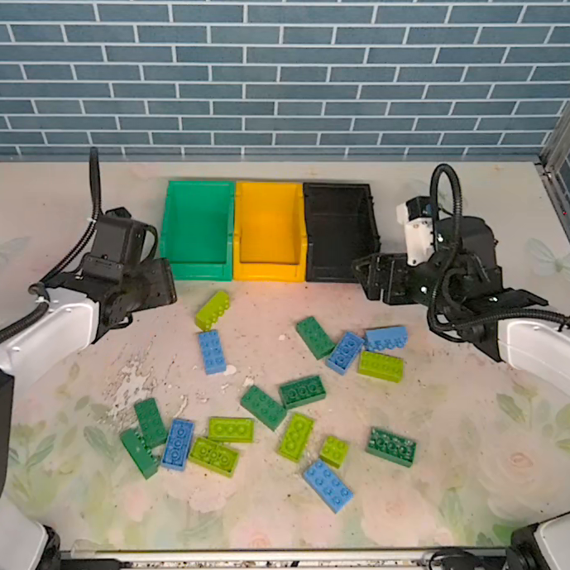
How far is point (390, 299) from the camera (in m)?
0.815
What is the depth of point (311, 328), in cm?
97.7
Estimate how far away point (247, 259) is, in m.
1.053
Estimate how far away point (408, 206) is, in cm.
83.8
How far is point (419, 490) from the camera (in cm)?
83.7
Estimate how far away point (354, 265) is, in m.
0.889
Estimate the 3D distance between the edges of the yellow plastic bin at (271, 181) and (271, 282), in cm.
19.2
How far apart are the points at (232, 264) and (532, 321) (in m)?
0.499
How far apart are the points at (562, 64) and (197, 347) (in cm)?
82.4
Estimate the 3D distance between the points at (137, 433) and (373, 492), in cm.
33.7
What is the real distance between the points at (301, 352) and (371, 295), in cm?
18.7
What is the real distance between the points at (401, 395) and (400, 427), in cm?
4.8
